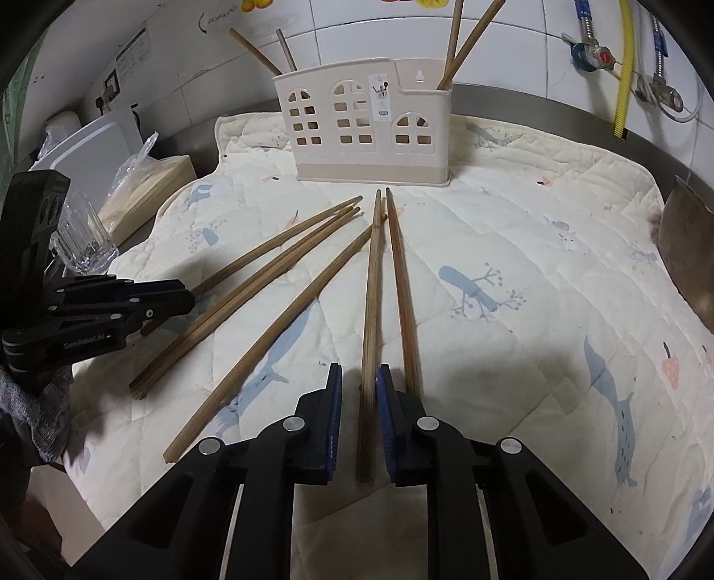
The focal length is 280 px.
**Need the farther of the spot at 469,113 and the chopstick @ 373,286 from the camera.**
spot at 469,113

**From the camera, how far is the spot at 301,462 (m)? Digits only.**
0.061

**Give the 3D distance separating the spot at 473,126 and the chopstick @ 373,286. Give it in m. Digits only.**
0.285

